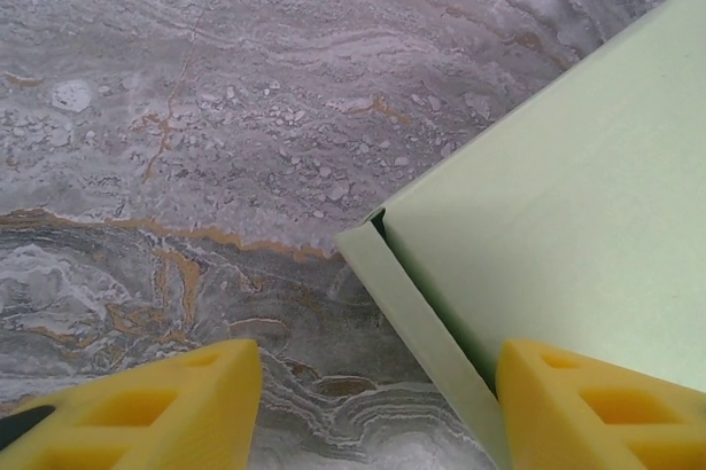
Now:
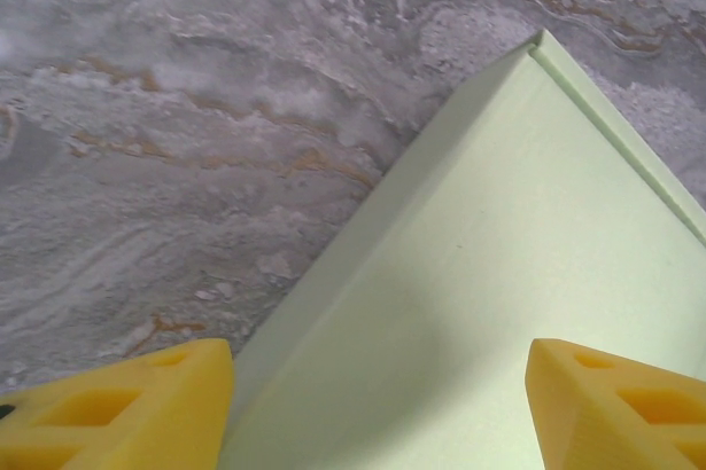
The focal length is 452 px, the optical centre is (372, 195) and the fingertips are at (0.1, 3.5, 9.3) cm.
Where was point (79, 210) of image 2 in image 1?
[355, 4]
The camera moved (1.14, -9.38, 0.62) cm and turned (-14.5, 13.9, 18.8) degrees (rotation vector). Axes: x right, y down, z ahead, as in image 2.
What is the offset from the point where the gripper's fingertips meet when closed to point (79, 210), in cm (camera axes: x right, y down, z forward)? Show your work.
Same point in image 1: (355, 4)
Lens distortion: small
With the camera's turn undone = (355, 4) rotated by (14.5, -13.9, -18.8) degrees = (133, -127)
Parallax in y = -127 - 210 = -337 px
Pixels from centre = -127 - 195 = -322 px
Depth = (focal length * move down - pixels from centre * move ahead) / parallax = (452 * (-9.38) - (-322) * 0.62) / (-337) = (-4239.76 - (-199.64)) / (-337) = -4040.12 / (-337) = 12.0 cm
Right of the camera = (x - centre x) * depth / focal length = (79 - 372) * 12.0 / 452 = -7.8 cm
Down from the camera = (y - centre y) * depth / focal length = (210 - 195) * 12.0 / 452 = 0.4 cm
From the fingertips = (right, down, depth) - fingertips = (-7.8, 0.4, 12.0) - (0.1, 3.5, 9.3) = (-7.9, -3.1, 2.7) cm
Between the fingers? no
